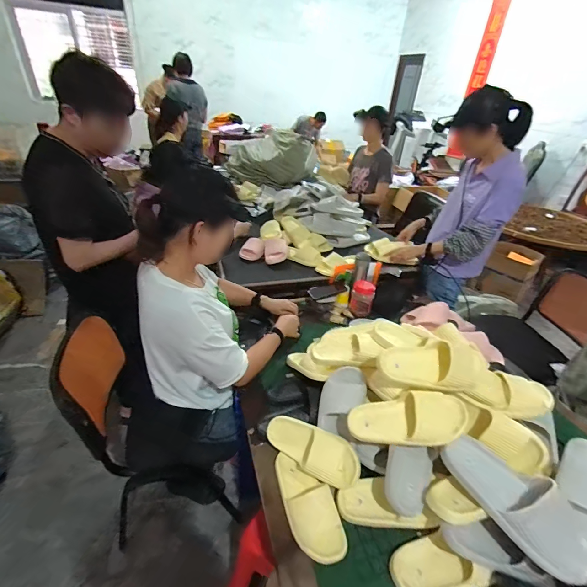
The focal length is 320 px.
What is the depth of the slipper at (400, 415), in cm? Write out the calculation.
Edges: (347, 415), (469, 421)
Actual size across the view ≈ 26.4 cm
Apparent size = √((469 − 347)² + (421 − 415)²) = 122 px
Distance = focal length × actual size / apparent size = 320 × 26.4 / 122 = 69.2 cm
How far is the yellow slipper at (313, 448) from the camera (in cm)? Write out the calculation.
Edges: (267, 425), (359, 476)
Actual size across the view ≈ 26.0 cm
Apparent size = √((359 − 267)² + (476 − 425)²) = 105 px
Distance = focal length × actual size / apparent size = 320 × 26.0 / 105 = 79.2 cm
